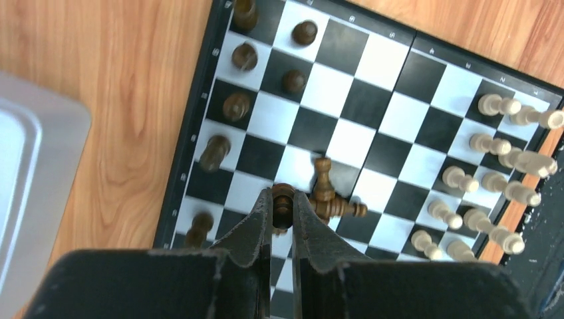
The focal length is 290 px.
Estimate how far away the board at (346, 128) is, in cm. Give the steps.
True span ≈ 29.1 cm
Edge pixels: (183, 120), (543, 139)
Apparent span = sqrt((543 - 183)^2 + (139 - 120)^2) = 361 px
Distance = focal length * true span / apparent span = 290 * 29.1 / 361 = 23.4 cm
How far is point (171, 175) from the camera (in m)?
0.220
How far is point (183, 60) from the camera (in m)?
0.214
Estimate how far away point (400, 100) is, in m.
0.218
